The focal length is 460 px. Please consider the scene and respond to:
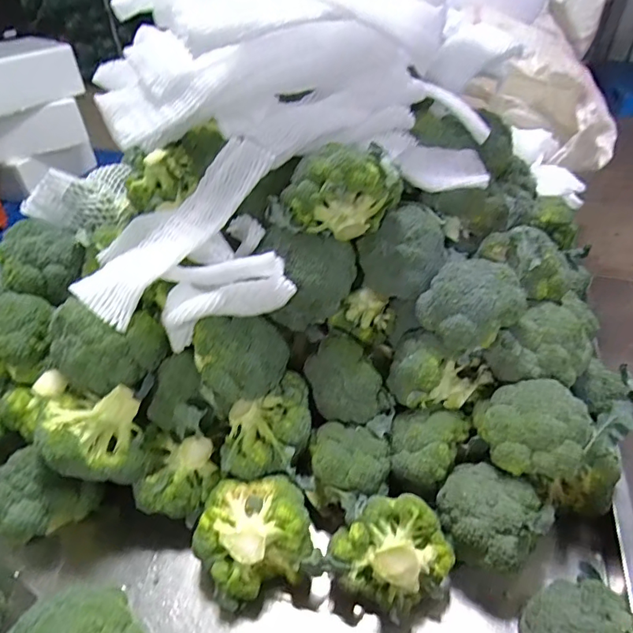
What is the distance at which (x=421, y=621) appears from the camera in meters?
0.484

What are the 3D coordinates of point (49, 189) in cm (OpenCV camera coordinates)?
(-39.6, -18.9, 68.5)

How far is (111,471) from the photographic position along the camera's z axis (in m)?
0.511

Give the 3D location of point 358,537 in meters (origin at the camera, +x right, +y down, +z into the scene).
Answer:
(0.044, 0.230, 0.480)

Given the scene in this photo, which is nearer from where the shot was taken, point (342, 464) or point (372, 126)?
point (342, 464)

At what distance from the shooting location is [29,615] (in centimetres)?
43.7

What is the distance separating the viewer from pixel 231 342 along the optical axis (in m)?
0.498

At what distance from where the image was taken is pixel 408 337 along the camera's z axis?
58.6 centimetres

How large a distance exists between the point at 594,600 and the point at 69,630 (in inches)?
18.48

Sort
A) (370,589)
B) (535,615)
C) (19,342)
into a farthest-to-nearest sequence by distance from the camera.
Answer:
(19,342)
(370,589)
(535,615)

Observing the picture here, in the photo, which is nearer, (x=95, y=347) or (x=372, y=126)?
(x=95, y=347)

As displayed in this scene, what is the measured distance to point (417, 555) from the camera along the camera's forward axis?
45.9 cm

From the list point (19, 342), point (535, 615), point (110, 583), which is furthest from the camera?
point (19, 342)

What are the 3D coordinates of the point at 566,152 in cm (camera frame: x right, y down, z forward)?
(57.6, -37.7, 106.1)

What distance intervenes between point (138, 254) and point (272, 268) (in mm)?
144

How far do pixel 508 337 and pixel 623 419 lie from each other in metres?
0.140

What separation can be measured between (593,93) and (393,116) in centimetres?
89.0

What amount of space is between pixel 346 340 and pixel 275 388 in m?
0.105

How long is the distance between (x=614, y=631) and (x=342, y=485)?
0.270 meters

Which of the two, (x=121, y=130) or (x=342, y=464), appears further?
(x=342, y=464)

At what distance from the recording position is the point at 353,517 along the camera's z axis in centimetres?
50.2

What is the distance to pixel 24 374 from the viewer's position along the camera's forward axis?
0.608 m

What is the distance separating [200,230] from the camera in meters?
0.489
